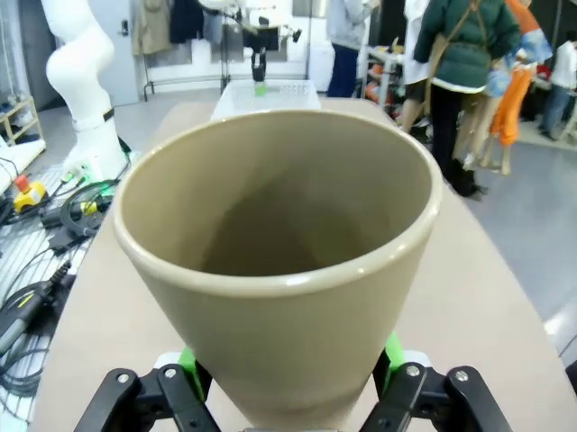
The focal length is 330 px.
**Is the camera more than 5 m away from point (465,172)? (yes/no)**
no

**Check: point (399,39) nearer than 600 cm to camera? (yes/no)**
yes

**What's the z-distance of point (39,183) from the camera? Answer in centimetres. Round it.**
68 cm

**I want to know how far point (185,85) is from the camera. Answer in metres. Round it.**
3.61 m

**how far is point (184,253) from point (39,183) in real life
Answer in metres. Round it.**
0.86 m

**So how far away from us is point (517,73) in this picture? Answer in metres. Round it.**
1.85 m

